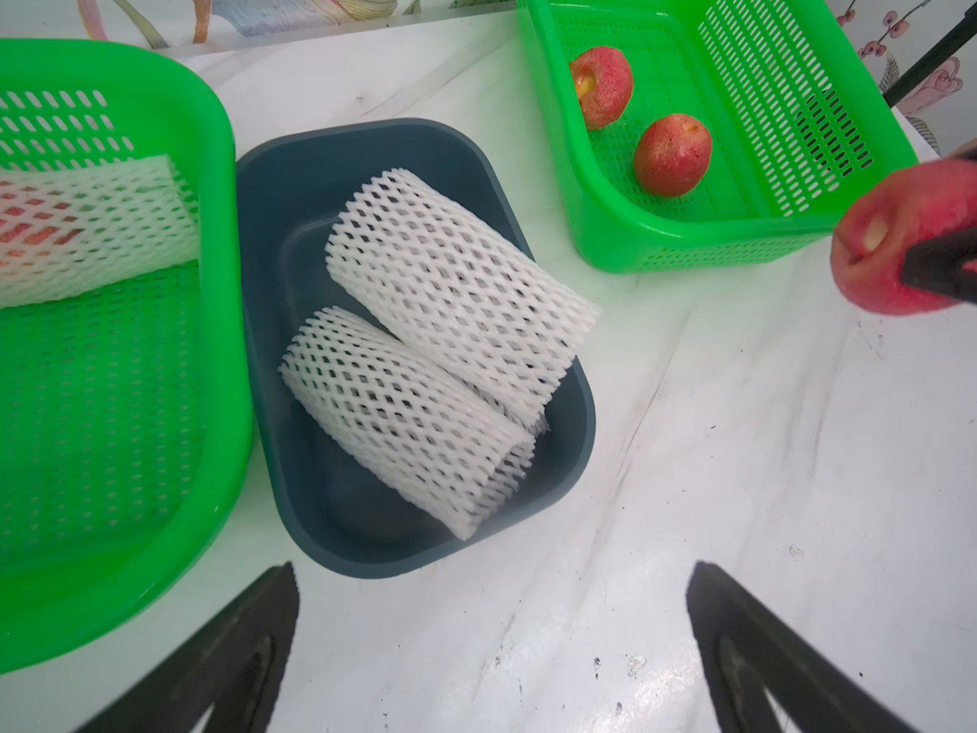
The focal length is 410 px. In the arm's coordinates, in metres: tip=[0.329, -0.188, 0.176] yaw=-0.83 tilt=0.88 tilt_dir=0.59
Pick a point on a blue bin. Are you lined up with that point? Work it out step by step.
Blue bin: at (422, 145)
Going straight down, the gripper lands at: (449, 559)
Offset right in the image ≈ -0.031 m
Offset up in the image ≈ 0.240 m
Image right, in the arm's axes = (cos(yaw), sin(yaw)) = (cos(-0.83), sin(-0.83)) = (0.675, -0.738)
Image up, in the arm's axes = (-sin(yaw), cos(yaw)) = (0.738, 0.675)
Move = offset right × image right + offset up × image up = -0.031 × (0.675, -0.738) + 0.240 × (0.738, 0.675) = (0.156, 0.185) m
New position = tip + move = (0.329, -0.188) + (0.156, 0.185) = (0.485, -0.003) m
Distance to move = √(0.156² + 0.185²) = 0.242 m
Lined up (within 0.02 m)? 0.242 ≥ 0.02, so no
